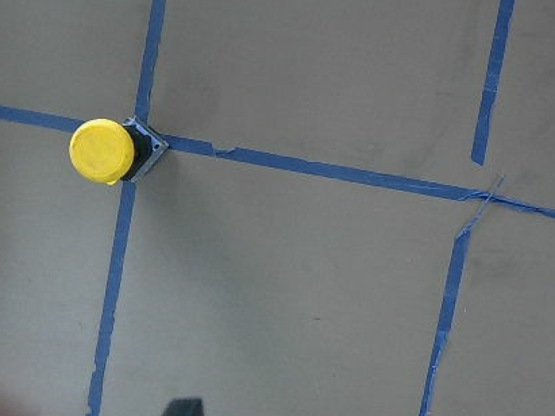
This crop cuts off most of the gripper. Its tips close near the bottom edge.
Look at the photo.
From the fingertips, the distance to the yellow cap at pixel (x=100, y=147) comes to 10.9 in.
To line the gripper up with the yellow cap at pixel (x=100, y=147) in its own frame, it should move 6.3 in left and 2.2 in up.
